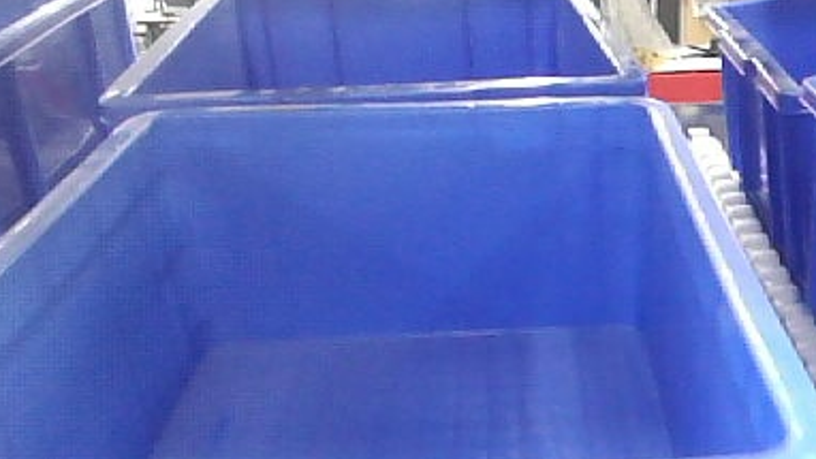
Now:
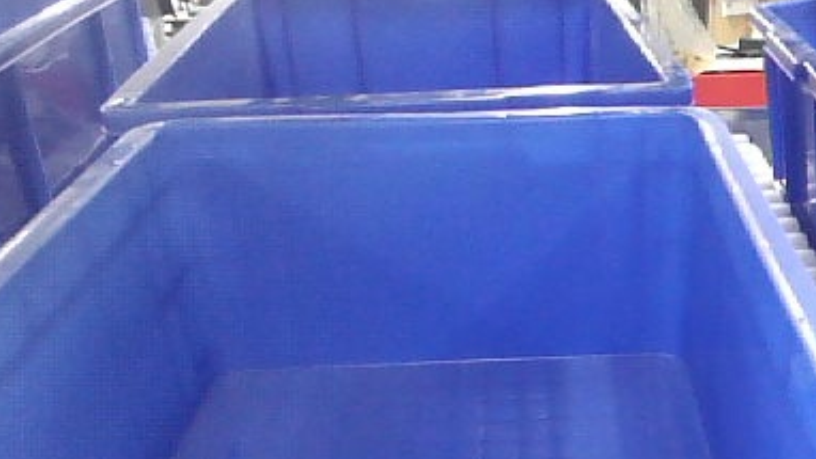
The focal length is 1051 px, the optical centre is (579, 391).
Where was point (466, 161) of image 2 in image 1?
[438, 148]
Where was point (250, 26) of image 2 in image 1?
[234, 24]
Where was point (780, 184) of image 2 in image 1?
[737, 174]
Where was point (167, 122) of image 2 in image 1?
[161, 112]
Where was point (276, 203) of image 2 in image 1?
[262, 188]
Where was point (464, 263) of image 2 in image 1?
[437, 243]
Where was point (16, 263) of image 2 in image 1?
[33, 235]
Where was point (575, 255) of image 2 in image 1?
[540, 235]
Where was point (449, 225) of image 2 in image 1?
[423, 207]
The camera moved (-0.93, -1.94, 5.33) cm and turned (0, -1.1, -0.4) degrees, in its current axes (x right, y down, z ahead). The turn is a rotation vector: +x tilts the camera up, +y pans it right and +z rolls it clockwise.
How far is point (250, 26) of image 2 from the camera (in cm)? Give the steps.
Match in image 1: (234, 24)
Lens distortion: small
Corrected for the turn = (234, 24) rotated by (0, 1.1, 0.4) degrees = (259, 24)
Disparity in x = 259 − 250 = 9 px, too small to triangulate
Depth ≈ 94.2 cm
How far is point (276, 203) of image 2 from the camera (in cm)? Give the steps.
Match in image 1: (262, 188)
Lens distortion: small
Corrected for the turn = (262, 188) rotated by (0, 1.1, 0.4) degrees = (285, 187)
Disparity in y = 187 − 203 = -16 px
Pixels from centre = 187 − 391 = -204 px
Depth = (focal length × move down − pixels from centre × move ahead) / disparity = (1051 × (-1.94) − (-204) × 5.33) / (-16) = (-2038.94 − (-1087.32)) / (-16) = -951.62 / (-16) = 59.5 cm
